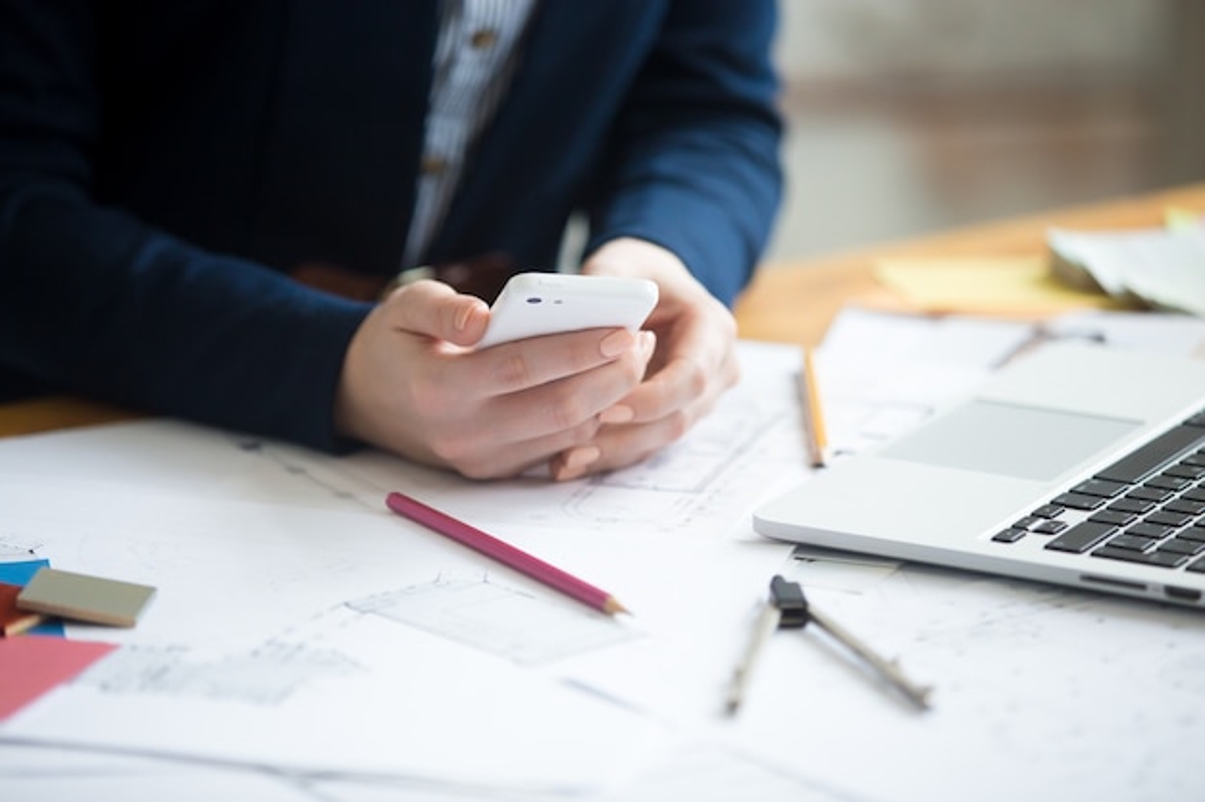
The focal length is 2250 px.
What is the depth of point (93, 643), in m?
0.73
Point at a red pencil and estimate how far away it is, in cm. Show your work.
Position in the image: (503, 552)
Edges: (385, 497), (624, 612)
Size in pixels = √((624 - 385)² + (612 - 497)²) = 265 px
True size ≈ 9.4 cm
Depth = focal length × true size / size in pixels = 2250 × 9.4 / 265 = 79.8 cm
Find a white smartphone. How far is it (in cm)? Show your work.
Position in the image: (566, 304)
Edges: (489, 314), (655, 295)
Size in pixels = √((655 - 489)² + (314 - 295)²) = 167 px
True size ≈ 6.0 cm
Depth = focal length × true size / size in pixels = 2250 × 6.0 / 167 = 80.8 cm
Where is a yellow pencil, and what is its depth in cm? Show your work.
Position in the image: (813, 412)
Edges: (805, 349), (817, 466)
Size in pixels = √((817 - 805)² + (466 - 349)²) = 118 px
True size ≈ 4.9 cm
Depth = focal length × true size / size in pixels = 2250 × 4.9 / 118 = 93.4 cm
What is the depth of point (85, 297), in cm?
96.2
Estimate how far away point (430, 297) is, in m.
0.84
